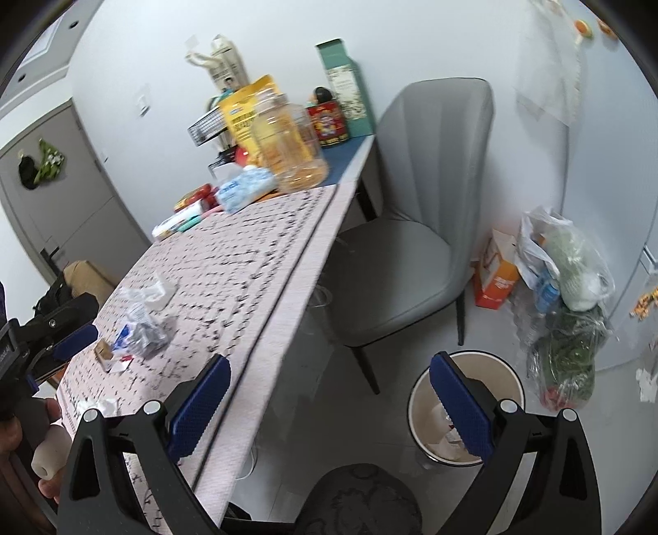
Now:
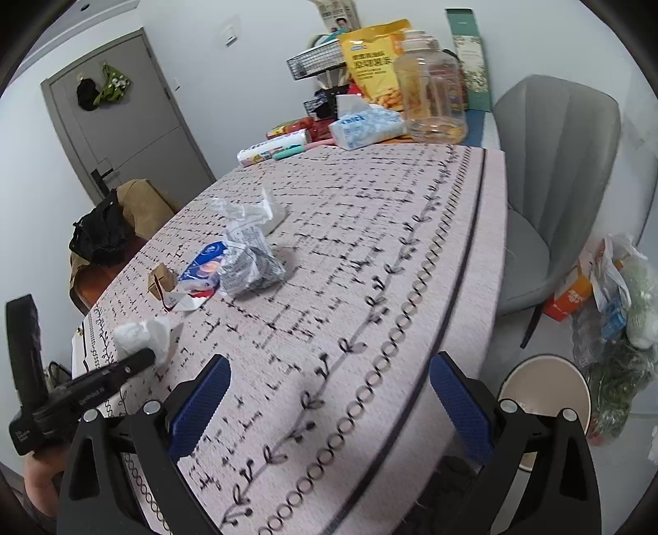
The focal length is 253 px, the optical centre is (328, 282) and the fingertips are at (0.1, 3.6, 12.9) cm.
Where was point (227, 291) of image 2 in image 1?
[135, 355]
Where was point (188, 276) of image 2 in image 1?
[116, 347]
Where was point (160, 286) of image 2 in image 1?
[101, 357]
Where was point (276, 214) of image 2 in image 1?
[167, 290]
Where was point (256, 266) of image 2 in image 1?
[146, 336]
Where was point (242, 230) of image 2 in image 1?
[135, 312]
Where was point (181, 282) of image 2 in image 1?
[114, 352]
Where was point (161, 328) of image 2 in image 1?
[106, 387]
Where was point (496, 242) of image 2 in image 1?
[306, 283]
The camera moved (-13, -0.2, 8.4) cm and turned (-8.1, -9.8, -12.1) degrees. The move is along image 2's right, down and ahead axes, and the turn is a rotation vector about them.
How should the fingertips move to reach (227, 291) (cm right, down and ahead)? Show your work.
Same point in image 1: (135, 355)
Lens distortion: too large to triangulate
Estimated depth ≈ 22.3 cm
Right of the camera ≈ -9.5 cm
Down from the camera ≈ 0.9 cm
From the fingertips = (right, down, depth) − fingertips = (-9.5, 0.9, 22.3) − (0.1, 3.6, 12.9) = (-9.6, -2.7, 9.4) cm
Between the fingers? no
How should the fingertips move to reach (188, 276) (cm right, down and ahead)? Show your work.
Same point in image 1: (116, 347)
Lens distortion: too large to triangulate
Estimated depth ≈ 26.4 cm
Right of the camera ≈ -16.4 cm
Down from the camera ≈ -0.7 cm
From the fingertips = (right, down, depth) − fingertips = (-16.4, -0.7, 26.4) − (0.1, 3.6, 12.9) = (-16.5, -4.3, 13.5) cm
Between the fingers? no
